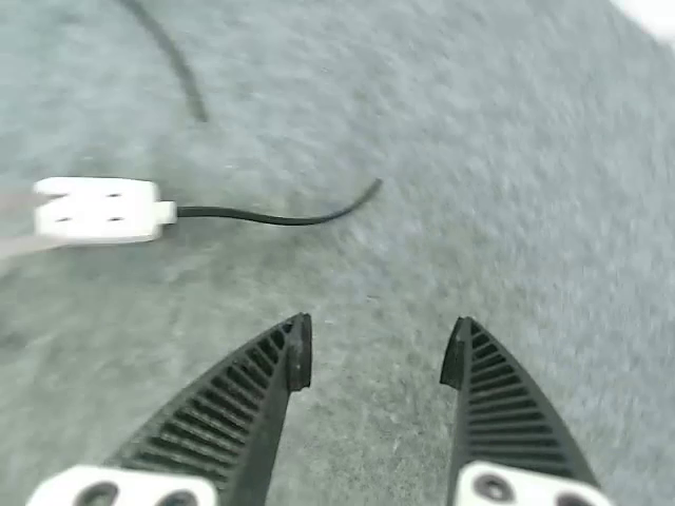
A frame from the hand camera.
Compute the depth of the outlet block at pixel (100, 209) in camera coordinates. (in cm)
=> 22.7 centimeters
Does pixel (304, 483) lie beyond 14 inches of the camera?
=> No
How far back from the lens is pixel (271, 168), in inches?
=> 10.8 inches
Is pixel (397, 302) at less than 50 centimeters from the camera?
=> Yes
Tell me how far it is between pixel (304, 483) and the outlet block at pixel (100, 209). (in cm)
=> 17.3 centimeters
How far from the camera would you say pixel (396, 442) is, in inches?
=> 10.7 inches
